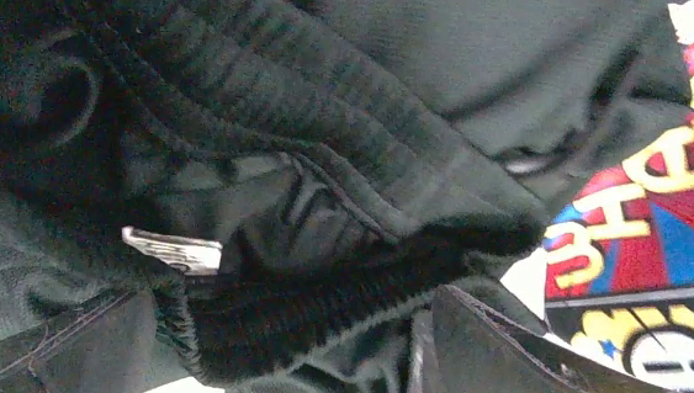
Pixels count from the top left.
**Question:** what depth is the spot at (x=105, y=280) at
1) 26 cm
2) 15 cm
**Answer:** 2

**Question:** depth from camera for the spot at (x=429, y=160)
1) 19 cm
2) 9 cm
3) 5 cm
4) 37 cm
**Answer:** 1

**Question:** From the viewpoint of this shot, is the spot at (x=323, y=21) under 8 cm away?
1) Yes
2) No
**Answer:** 2

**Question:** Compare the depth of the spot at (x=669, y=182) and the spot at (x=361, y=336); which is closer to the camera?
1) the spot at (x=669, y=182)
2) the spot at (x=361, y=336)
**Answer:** 2

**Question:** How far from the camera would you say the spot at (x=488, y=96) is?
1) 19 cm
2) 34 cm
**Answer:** 1

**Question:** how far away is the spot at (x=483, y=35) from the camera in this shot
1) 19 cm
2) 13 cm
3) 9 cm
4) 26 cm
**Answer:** 1

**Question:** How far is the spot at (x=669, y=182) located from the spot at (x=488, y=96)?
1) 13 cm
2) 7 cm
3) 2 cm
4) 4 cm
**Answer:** 1

